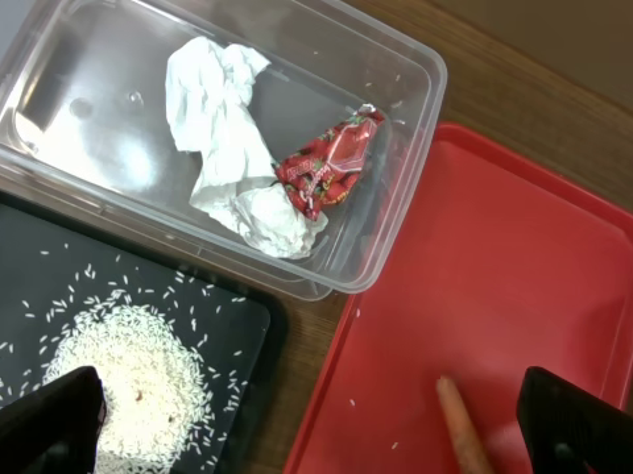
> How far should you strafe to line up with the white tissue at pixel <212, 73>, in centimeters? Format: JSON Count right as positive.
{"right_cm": -8.0}
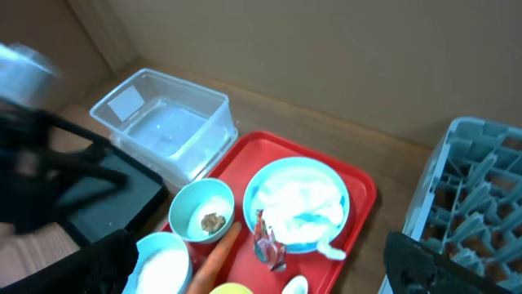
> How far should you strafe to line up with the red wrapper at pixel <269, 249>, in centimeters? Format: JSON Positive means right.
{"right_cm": 1.6}
